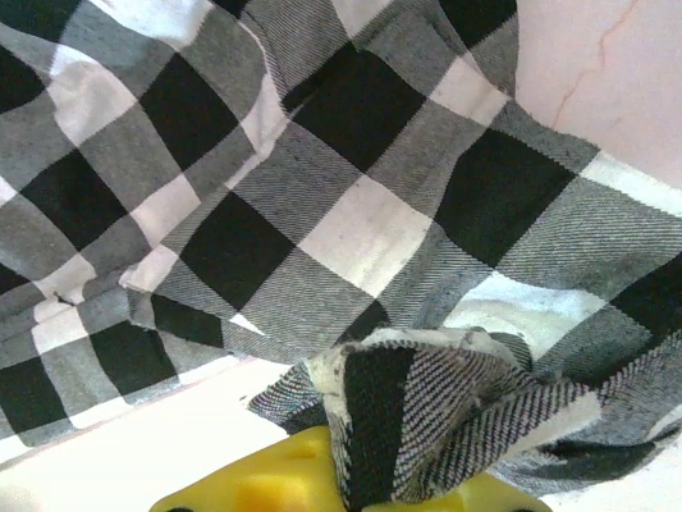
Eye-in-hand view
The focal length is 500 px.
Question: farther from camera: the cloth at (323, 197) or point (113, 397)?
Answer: point (113, 397)

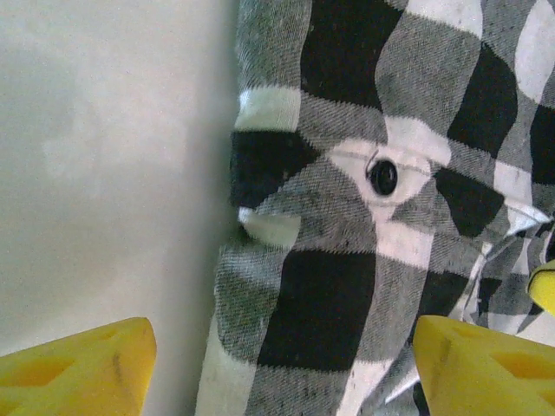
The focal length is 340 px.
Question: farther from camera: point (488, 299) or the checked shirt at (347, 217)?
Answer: point (488, 299)

